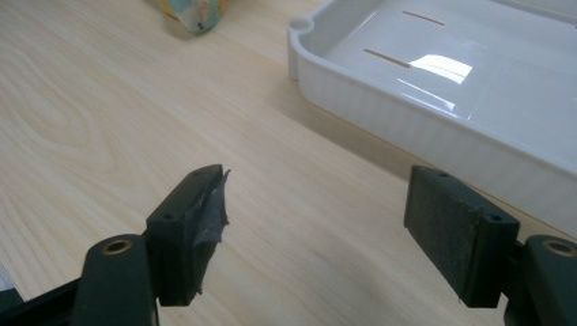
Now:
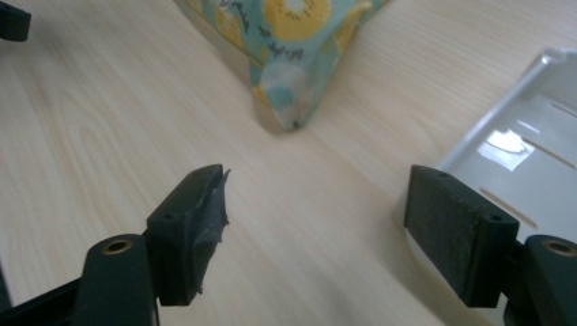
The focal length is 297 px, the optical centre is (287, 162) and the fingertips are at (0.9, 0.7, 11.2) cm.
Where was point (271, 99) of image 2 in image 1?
[172, 3]
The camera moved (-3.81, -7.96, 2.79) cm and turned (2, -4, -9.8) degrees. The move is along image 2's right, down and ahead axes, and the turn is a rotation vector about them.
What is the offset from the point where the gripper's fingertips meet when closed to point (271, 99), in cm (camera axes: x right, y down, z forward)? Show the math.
In image 1: (172, 3)
Lens distortion: small
Corrected for the turn = (172, 3) rotated by (-2, 4, 9.8) degrees = (223, 4)
Disparity in y = 4 − 99 = -95 px
Pixels from centre = 4 − 162 = -158 px
Depth = (focal length × move down − pixels from centre × move ahead) ÷ disparity = (297 × (-7.96) − (-158) × 2.79) ÷ (-95) = (-2364.12 − (-440.82)) ÷ (-95) = -1923.3 ÷ (-95) = 20.2 cm
Right of the camera = (x − centre x) × depth ÷ focal length = (271 − 287) × 20.2 ÷ 297 = -1.1 cm
Down from the camera = (y − centre y) × depth ÷ focal length = (99 − 162) × 20.2 ÷ 297 = -4.3 cm
Offset = (right, down, depth) − fingertips = (-1.1, -4.3, 20.2) − (0.9, 0.7, 11.2) = (-2.0, -5.0, 9.0) cm
If I closed now, would that point be between the fingertips? no
